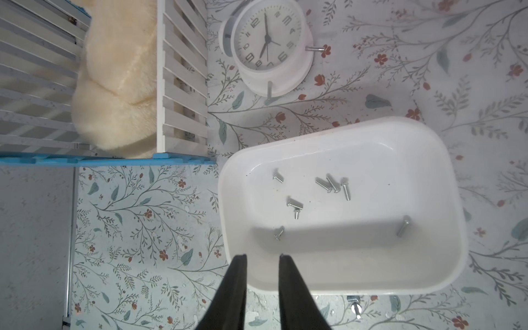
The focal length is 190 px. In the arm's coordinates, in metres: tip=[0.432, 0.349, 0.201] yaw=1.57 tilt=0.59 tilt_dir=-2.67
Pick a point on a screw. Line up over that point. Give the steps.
Screw: pixel (332, 181)
Where the gripper would land: (299, 206)
Offset right in the picture ≈ 0.047 m
Offset up in the picture ≈ 0.035 m
Picture right, in the arm's axes = (cos(yaw), sin(yaw)) = (cos(1.57), sin(1.57)) = (0.001, 1.000)
Picture up, in the arm's axes = (-sin(yaw), cos(yaw)) = (-1.000, 0.001)
Move = offset right × picture right + offset up × picture up = 0.047 × (0.001, 1.000) + 0.035 × (-1.000, 0.001) = (-0.035, 0.047) m
New position = tip + move = (0.432, 0.349) + (-0.035, 0.047) = (0.397, 0.396) m
Length of the move = √((-0.035)² + 0.047²) = 0.059 m
Lined up to begin with (within 0.02 m)? 0.059 ≥ 0.02, so no
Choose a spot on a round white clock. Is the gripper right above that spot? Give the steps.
Round white clock: pixel (266, 38)
Where the gripper would land: (299, 206)
Offset right in the picture ≈ -0.036 m
Offset up in the picture ≈ 0.212 m
Picture right, in the arm's axes = (cos(yaw), sin(yaw)) = (cos(1.57), sin(1.57)) = (0.001, 1.000)
Picture up, in the arm's axes = (-sin(yaw), cos(yaw)) = (-1.000, 0.001)
Move = offset right × picture right + offset up × picture up = -0.036 × (0.001, 1.000) + 0.212 × (-1.000, 0.001) = (-0.212, -0.036) m
New position = tip + move = (0.432, 0.349) + (-0.212, -0.036) = (0.220, 0.313) m
Length of the move = √((-0.212)² + (-0.036)²) = 0.215 m
Lined up (within 0.02 m)? 0.215 ≥ 0.02, so no
